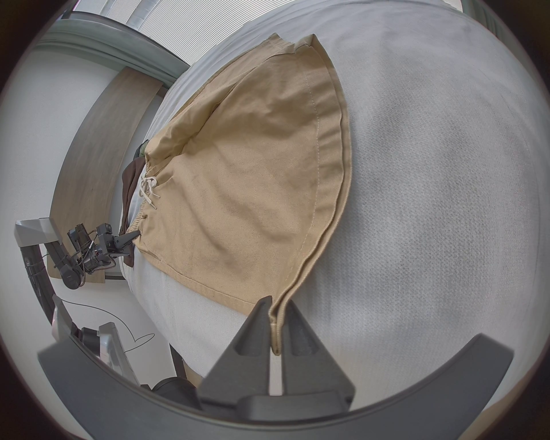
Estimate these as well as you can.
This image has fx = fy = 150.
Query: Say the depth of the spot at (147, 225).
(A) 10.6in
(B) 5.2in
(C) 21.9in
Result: (A) 10.6in
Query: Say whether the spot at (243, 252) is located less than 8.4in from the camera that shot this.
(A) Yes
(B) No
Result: (A) Yes
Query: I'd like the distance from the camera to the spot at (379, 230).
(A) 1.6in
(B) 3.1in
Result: (B) 3.1in
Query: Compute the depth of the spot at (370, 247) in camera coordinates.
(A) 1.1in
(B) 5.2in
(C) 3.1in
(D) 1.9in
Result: (C) 3.1in
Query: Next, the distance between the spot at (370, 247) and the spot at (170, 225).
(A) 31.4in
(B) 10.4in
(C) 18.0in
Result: (B) 10.4in
